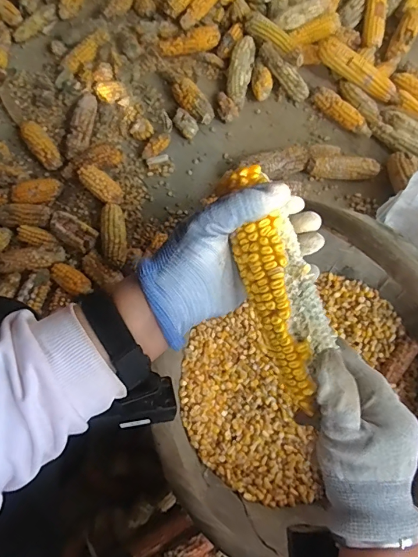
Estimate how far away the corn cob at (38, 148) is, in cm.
84.0
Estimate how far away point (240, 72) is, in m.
0.833
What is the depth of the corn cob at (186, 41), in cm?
89.1
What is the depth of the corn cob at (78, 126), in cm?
83.7
